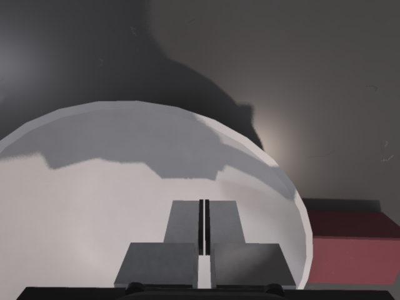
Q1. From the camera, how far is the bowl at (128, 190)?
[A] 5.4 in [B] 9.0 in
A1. A

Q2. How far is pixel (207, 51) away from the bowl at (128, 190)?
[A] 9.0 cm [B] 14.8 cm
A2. A

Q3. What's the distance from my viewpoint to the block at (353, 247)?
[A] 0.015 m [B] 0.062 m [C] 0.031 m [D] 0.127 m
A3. D

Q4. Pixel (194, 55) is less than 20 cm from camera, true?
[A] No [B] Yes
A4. B

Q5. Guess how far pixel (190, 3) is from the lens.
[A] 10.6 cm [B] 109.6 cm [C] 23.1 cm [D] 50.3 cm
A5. A

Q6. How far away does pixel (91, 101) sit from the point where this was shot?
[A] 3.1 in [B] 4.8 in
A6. B

